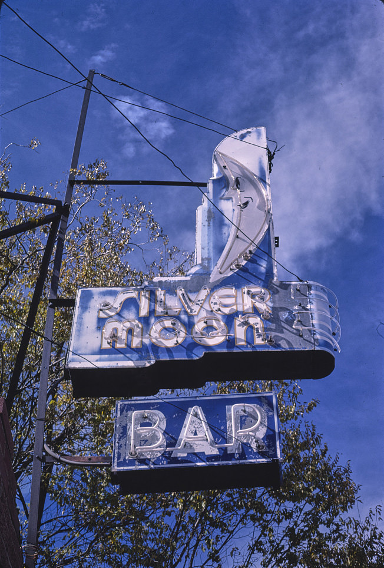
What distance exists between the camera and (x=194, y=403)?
29.8ft

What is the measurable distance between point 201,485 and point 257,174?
557 cm

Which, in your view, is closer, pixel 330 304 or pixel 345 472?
pixel 330 304

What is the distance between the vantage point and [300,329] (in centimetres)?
912

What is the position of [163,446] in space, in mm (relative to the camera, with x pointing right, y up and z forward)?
(-402, -2291, 8664)

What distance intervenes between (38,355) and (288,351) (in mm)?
7209

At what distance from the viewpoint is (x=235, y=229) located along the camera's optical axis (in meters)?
10.5

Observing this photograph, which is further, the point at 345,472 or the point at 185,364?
the point at 345,472

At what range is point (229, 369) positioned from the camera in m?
9.20

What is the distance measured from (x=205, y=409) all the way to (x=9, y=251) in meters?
7.00

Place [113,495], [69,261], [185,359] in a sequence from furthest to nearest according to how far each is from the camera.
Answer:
1. [69,261]
2. [113,495]
3. [185,359]

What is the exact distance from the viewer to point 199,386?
9336mm

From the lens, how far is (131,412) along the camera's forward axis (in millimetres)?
9055

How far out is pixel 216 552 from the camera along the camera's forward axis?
14.3m

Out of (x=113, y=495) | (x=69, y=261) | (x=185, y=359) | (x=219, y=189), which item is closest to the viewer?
(x=185, y=359)

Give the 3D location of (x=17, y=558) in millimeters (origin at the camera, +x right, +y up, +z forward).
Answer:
(-1821, -2859, 6422)

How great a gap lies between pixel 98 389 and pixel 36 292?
1.80 metres

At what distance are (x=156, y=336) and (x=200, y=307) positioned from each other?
0.86m

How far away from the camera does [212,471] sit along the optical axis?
8648 mm

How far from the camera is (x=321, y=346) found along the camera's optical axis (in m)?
8.96

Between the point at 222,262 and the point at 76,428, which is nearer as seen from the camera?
the point at 222,262

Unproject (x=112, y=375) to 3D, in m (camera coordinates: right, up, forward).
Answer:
(-1.17, -1.34, 8.99)

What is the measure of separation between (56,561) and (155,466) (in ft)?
20.1
